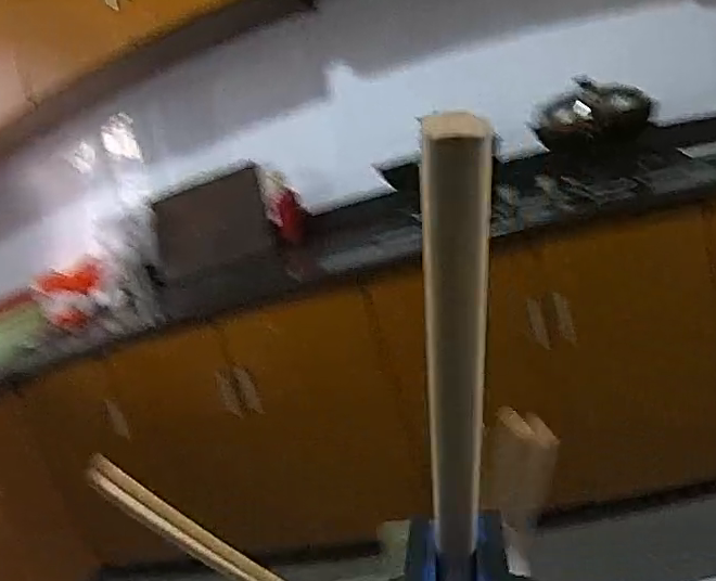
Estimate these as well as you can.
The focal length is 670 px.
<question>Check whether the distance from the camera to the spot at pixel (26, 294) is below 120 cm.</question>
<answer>Nope.</answer>
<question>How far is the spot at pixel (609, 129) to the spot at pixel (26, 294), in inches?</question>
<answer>Roughly 78.0 in.</answer>
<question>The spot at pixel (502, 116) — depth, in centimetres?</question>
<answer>Roughly 184.8 cm.</answer>
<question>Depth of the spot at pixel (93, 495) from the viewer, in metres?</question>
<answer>Roughly 1.845 m.</answer>
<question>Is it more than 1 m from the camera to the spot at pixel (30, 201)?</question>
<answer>Yep.</answer>
